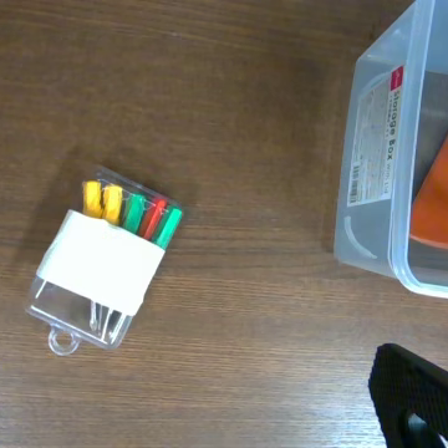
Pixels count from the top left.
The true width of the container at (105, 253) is 0.069 metres.
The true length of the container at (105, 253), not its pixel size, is 0.135 metres.
